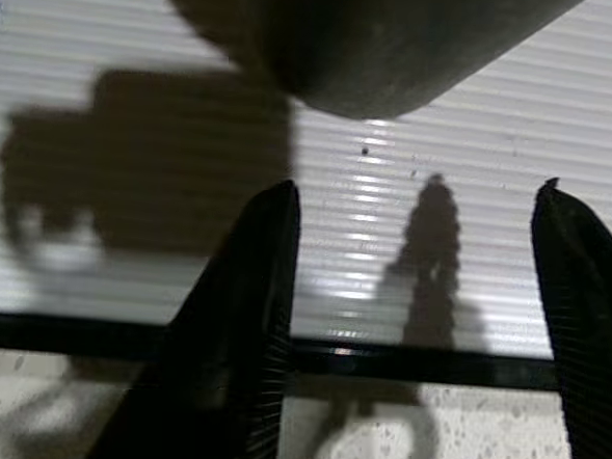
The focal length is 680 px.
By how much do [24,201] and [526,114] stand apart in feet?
0.448

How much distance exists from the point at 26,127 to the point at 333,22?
10.3 cm

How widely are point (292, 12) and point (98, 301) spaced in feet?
0.314

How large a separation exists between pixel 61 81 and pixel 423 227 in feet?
0.337

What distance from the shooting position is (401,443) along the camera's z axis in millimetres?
241

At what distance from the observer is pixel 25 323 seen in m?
0.177

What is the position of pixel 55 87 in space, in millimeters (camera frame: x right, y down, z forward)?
(-65, -37, 182)

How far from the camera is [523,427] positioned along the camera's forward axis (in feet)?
0.804

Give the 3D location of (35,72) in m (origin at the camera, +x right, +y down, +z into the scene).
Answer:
(-0.070, -0.041, 0.182)

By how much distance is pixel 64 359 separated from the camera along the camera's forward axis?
0.761 feet

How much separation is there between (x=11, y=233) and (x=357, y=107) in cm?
9.4

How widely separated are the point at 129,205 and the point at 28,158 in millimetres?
28

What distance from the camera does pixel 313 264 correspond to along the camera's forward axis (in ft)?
0.591

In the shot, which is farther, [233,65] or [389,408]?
[389,408]

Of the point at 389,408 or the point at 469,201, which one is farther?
the point at 389,408

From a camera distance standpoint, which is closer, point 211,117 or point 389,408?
point 211,117

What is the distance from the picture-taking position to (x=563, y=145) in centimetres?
18.6

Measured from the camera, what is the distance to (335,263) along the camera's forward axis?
0.180m

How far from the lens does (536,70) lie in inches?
7.36

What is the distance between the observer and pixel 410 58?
120mm

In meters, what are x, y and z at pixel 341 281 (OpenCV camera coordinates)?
(0.010, 0.014, 0.180)
